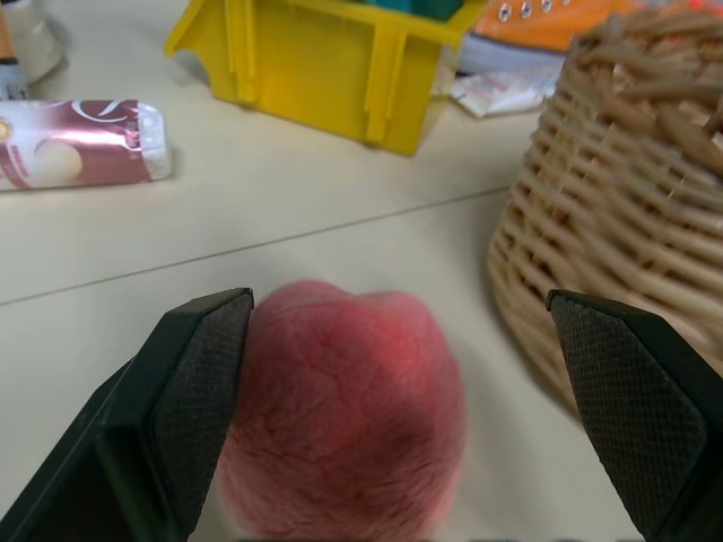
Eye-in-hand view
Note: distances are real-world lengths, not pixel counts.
range point (543,224) to point (438,491):
9.6 centimetres
viewer distance to point (241,218):
21.7 centimetres
measured distance point (121,107) to point (583,334):
21.3 centimetres
measured depth of point (438,491):
9.7 centimetres
further back: point (121,107) or point (583,334):
Point (121,107)
which nearer point (330,411) or point (543,224):
Point (330,411)
point (429,417) depth (from camera):
9.3 centimetres
